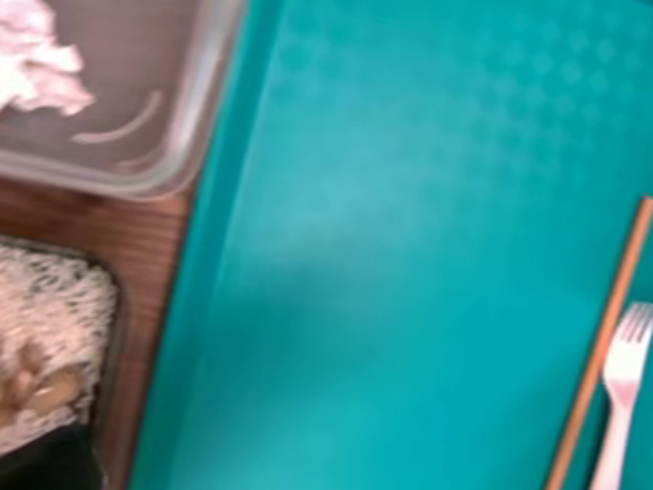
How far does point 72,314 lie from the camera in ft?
0.91

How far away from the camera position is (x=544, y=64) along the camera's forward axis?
0.31 m

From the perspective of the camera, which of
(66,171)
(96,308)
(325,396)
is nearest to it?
(66,171)

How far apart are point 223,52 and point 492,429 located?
22.7 centimetres

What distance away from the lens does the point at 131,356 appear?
0.943ft

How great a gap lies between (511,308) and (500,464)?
82 millimetres

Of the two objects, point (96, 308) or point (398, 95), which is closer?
point (96, 308)

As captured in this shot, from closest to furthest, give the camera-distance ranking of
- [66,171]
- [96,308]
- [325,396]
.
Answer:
[66,171] → [96,308] → [325,396]

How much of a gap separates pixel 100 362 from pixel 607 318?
253 millimetres

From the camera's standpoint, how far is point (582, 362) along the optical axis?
1.072 ft

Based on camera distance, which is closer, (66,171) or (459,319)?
(66,171)

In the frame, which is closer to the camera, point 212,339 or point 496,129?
point 212,339

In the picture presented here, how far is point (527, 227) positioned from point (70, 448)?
26.8 cm

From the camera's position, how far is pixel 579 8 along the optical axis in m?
0.32

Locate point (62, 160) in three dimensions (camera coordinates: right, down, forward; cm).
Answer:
(-10.8, -3.5, 27.1)

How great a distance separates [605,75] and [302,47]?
0.16 m

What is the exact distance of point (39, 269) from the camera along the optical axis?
27.6cm

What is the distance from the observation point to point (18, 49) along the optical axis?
235 mm

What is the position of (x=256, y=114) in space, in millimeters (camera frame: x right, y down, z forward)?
(-31, -60, 290)

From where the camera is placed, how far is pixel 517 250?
0.32 m

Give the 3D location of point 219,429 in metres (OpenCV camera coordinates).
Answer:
(-0.048, 0.084, 0.293)

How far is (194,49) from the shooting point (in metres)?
0.28

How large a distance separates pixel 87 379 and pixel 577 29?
29.3cm
